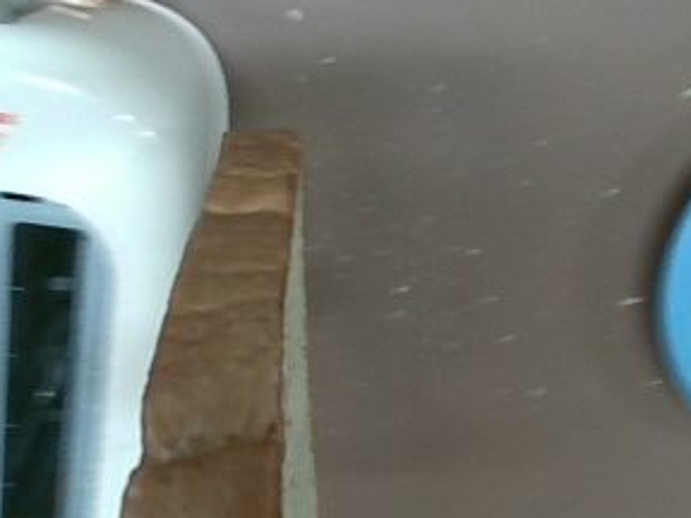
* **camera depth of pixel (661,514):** 539mm.
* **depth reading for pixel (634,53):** 451mm.
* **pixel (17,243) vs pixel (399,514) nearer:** Pixel (17,243).
